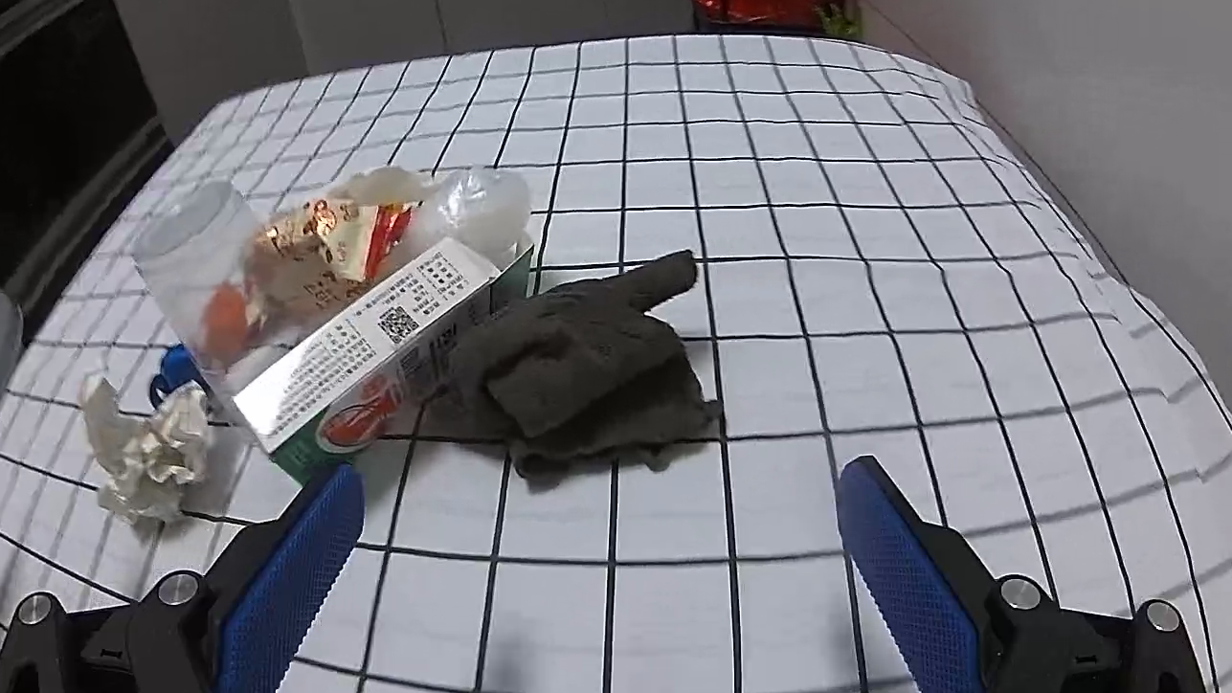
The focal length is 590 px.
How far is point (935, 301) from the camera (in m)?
0.240
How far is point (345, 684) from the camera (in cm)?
15.0
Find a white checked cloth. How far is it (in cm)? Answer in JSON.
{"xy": [626, 682], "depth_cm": 15.0}
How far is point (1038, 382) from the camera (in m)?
0.202
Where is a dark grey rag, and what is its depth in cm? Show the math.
Position in the image: (573, 376)
Edge pixels: (557, 287), (606, 457)
Size in the image = √((606 − 557)² + (457 − 287)²) = 177 px
Actual size ≈ 6.0 cm
Depth = focal length × actual size ÷ size in the image = 590 × 6.0 ÷ 177 = 20.0 cm
